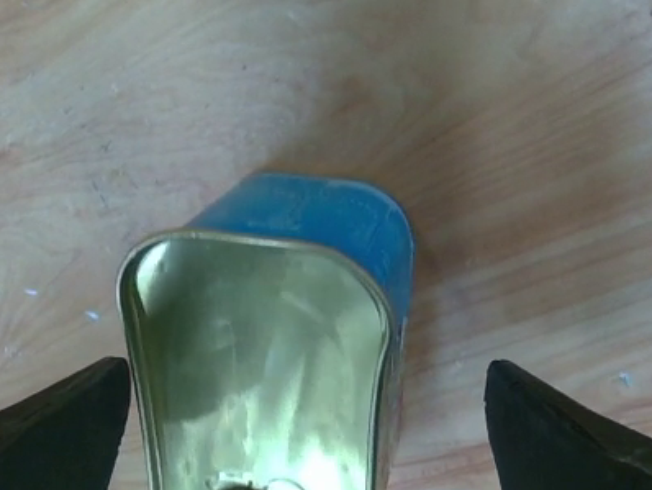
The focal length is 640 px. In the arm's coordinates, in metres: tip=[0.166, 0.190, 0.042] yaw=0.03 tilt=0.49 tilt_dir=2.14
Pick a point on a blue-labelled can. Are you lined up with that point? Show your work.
Blue-labelled can: at (266, 310)
Where the gripper would land: (305, 377)
Gap right in the image ≈ -0.001 m
Gap up in the image ≈ 0.026 m
Image right, in the arm's axes = (cos(yaw), sin(yaw)) = (cos(0.03), sin(0.03)) = (1.000, 0.030)
Image up, in the arm's axes = (-sin(yaw), cos(yaw)) = (-0.030, 1.000)
Move = gap right * image right + gap up * image up = -0.001 * (1.000, 0.030) + 0.026 * (-0.030, 1.000) = (-0.002, 0.026) m
New position = tip + move = (0.166, 0.190) + (-0.002, 0.026) = (0.164, 0.216) m
Distance to move = sqrt((-0.002)^2 + 0.026^2) = 0.026 m
Lined up (within 0.02 m)? 0.026 >= 0.02, so no
